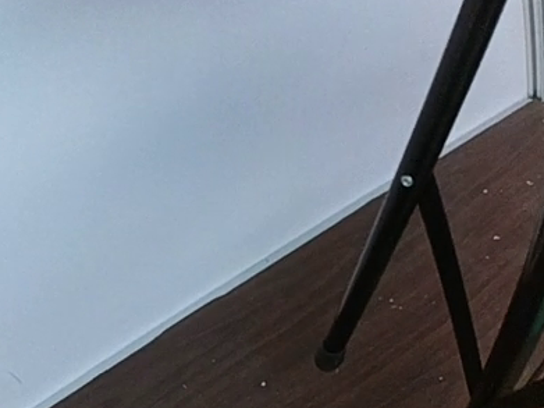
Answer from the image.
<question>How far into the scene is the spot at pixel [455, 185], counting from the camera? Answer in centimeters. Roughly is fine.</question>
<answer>From the lens, the spot at pixel [455, 185] is about 54 centimeters away.</answer>
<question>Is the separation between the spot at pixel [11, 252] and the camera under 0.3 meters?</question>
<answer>No.</answer>
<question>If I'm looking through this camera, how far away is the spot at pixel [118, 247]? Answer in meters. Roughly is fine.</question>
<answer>The camera sees the spot at pixel [118, 247] at a depth of 0.46 meters.</answer>
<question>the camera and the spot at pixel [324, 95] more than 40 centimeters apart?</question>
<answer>Yes.</answer>
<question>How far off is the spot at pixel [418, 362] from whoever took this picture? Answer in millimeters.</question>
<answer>The depth of the spot at pixel [418, 362] is 362 millimeters.</answer>
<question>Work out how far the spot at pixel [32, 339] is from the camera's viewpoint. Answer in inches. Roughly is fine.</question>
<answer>Looking through the camera, the spot at pixel [32, 339] is about 17 inches away.</answer>
